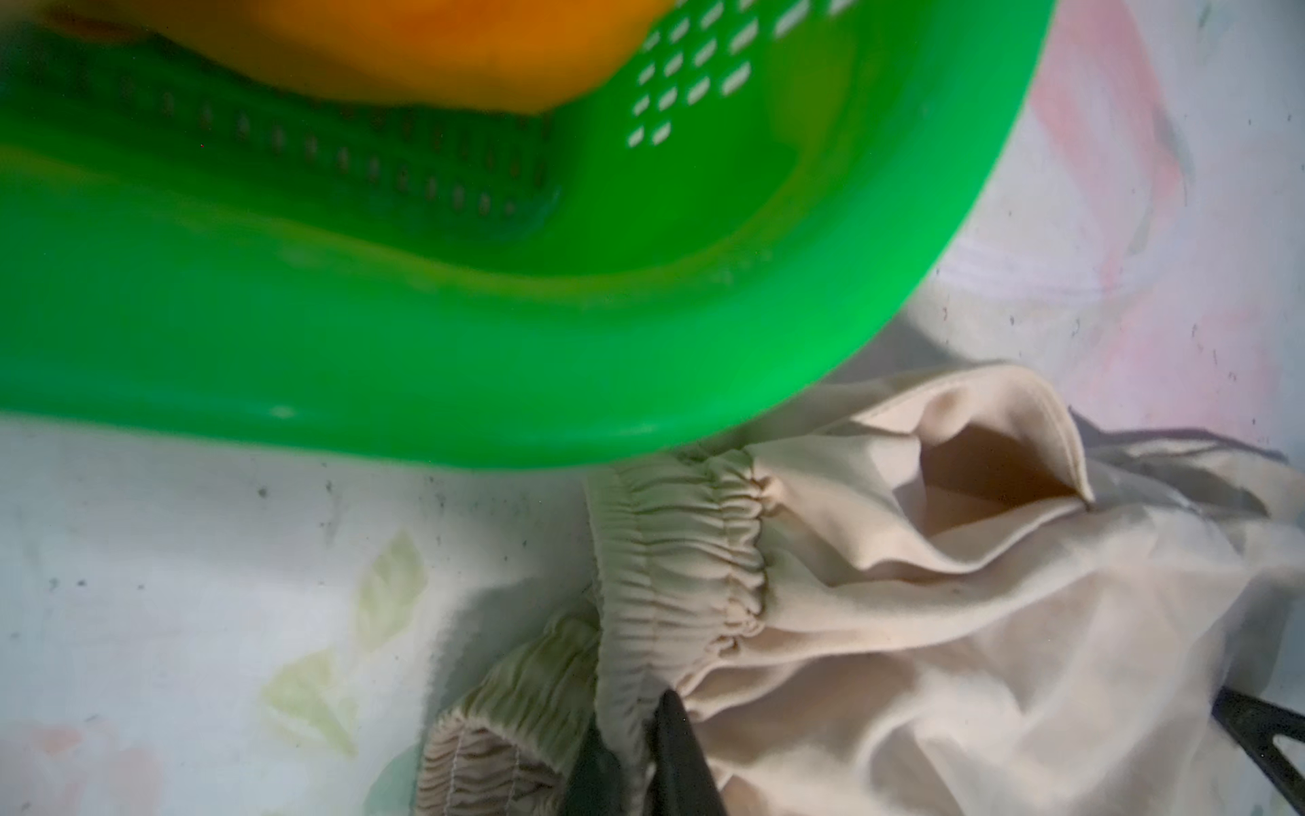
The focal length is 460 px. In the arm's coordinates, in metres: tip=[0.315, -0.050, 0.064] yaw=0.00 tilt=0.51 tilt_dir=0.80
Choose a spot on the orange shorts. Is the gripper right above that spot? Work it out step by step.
Orange shorts: at (353, 43)
Spot straight below the gripper: (570, 599)
Gap right in the image ≈ -0.046 m
Gap up in the image ≈ 0.119 m
Image right, in the arm's axes = (cos(yaw), sin(yaw)) = (cos(0.00), sin(0.00)) = (1.000, 0.000)
Image up, in the arm's axes = (-sin(yaw), cos(yaw)) = (0.000, 1.000)
Move = gap right × image right + gap up × image up = -0.046 × (1.000, 0.000) + 0.119 × (0.000, 1.000) = (-0.046, 0.119) m
New position = tip + move = (0.315, -0.050) + (-0.046, 0.119) = (0.269, 0.069) m
Length of the move = √((-0.046)² + 0.119²) = 0.128 m
Lined up (within 0.02 m)? 0.128 ≥ 0.02, so no
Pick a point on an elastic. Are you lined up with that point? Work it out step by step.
Elastic: at (677, 564)
Spot straight below the gripper: (570, 599)
Gap right in the image ≈ 0.014 m
Gap up in the image ≈ 0.023 m
Image right, in the arm's axes = (cos(yaw), sin(yaw)) = (cos(0.00), sin(0.00)) = (1.000, 0.000)
Image up, in the arm's axes = (-sin(yaw), cos(yaw)) = (0.000, 1.000)
Move = gap right × image right + gap up × image up = 0.014 × (1.000, 0.000) + 0.023 × (0.000, 1.000) = (0.014, 0.023) m
New position = tip + move = (0.315, -0.050) + (0.014, 0.023) = (0.329, -0.027) m
Length of the move = √(0.014² + 0.023²) = 0.027 m
Lined up (within 0.02 m)? 0.027 ≥ 0.02, so no
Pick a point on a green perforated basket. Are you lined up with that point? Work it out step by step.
Green perforated basket: at (493, 339)
Spot straight below the gripper: (570, 599)
Gap right in the image ≈ -0.029 m
Gap up in the image ≈ 0.064 m
Image right, in the arm's axes = (cos(yaw), sin(yaw)) = (cos(0.00), sin(0.00)) = (1.000, 0.000)
Image up, in the arm's axes = (-sin(yaw), cos(yaw)) = (0.000, 1.000)
Move = gap right × image right + gap up × image up = -0.029 × (1.000, 0.000) + 0.064 × (0.000, 1.000) = (-0.029, 0.064) m
New position = tip + move = (0.315, -0.050) + (-0.029, 0.064) = (0.286, 0.014) m
Length of the move = √((-0.029)² + 0.064²) = 0.070 m
Lined up (within 0.02 m)? 0.070 ≥ 0.02, so no
